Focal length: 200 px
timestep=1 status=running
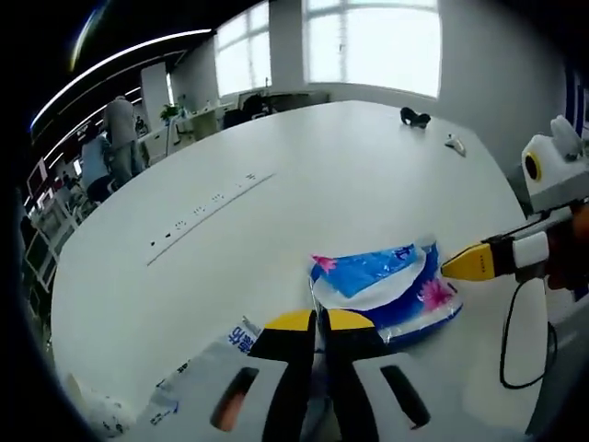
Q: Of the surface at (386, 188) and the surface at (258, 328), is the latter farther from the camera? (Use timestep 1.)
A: Nope.
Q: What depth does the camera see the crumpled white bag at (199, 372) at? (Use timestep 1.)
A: 0.112 m.
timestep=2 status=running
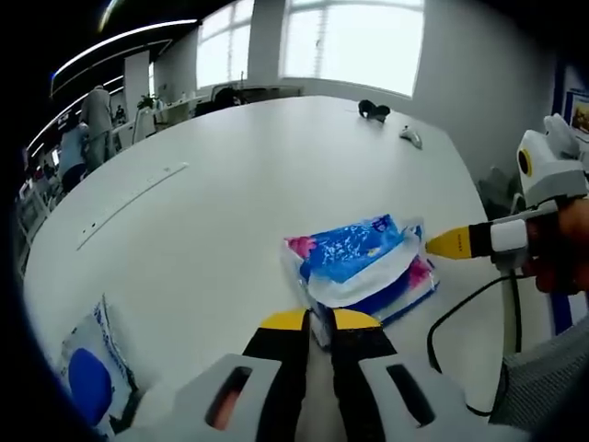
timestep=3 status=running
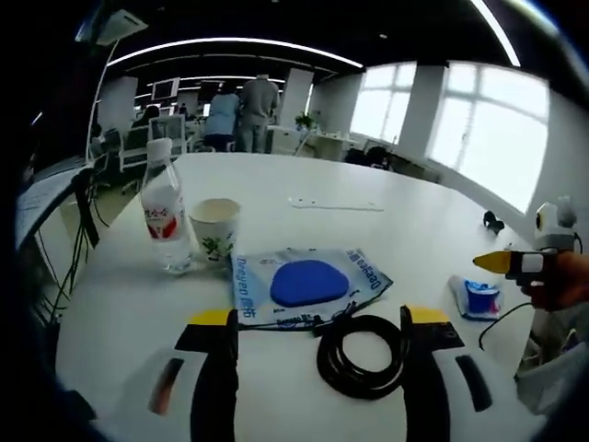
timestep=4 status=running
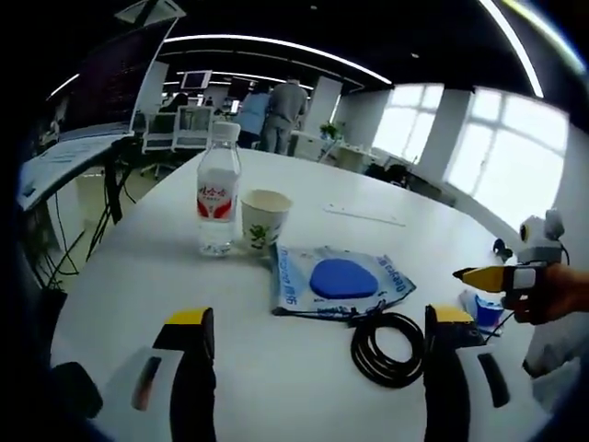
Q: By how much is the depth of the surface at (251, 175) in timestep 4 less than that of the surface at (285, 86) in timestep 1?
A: 1.778 m.
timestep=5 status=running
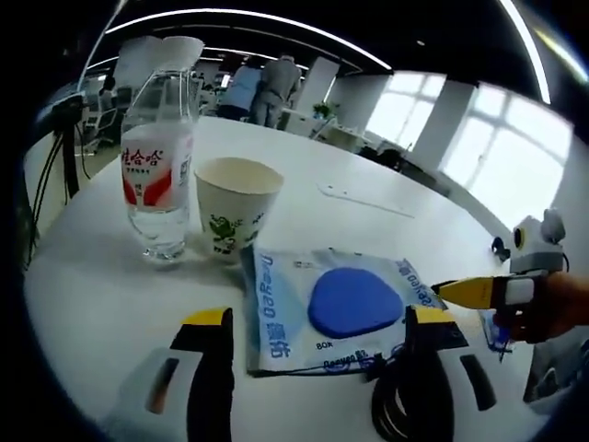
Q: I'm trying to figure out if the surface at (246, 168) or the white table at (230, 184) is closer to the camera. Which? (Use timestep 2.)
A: The white table at (230, 184).
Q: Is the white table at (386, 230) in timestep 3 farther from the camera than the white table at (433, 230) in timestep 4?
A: Nope.
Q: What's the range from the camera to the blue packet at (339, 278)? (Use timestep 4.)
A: 0.274 m.
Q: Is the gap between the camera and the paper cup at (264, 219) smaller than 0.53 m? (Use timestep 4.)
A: Yep.
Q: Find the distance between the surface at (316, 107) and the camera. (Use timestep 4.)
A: 4.851 m.
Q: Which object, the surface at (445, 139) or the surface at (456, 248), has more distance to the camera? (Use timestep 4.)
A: The surface at (445, 139).
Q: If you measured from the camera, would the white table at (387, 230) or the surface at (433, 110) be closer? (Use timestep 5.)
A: The white table at (387, 230).
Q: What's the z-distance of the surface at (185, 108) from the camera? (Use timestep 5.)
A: 0.086 m.
